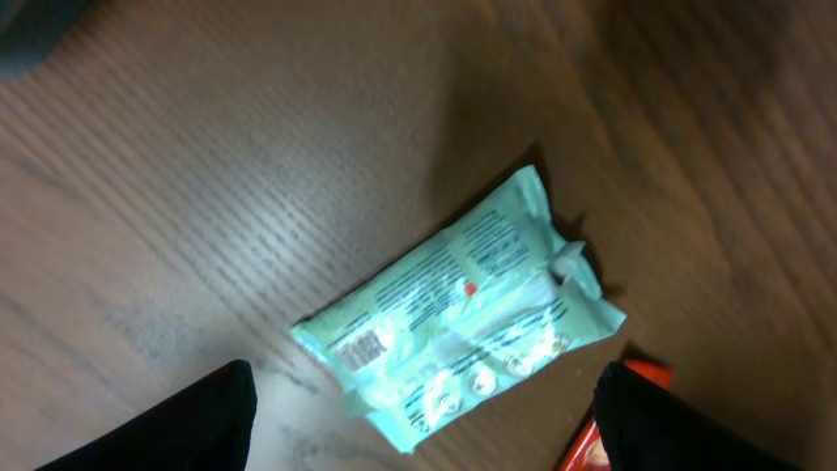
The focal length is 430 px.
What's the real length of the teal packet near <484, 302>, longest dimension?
5.2 inches
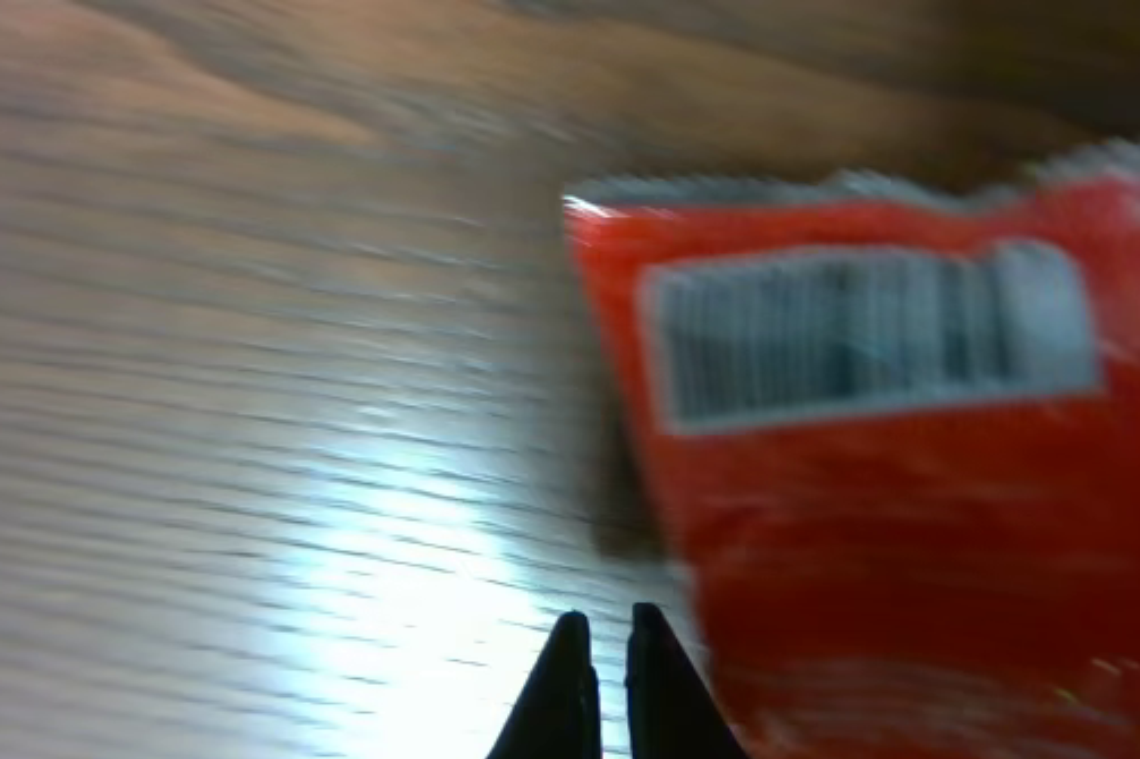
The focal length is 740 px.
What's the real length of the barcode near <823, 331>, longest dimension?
2.1 inches
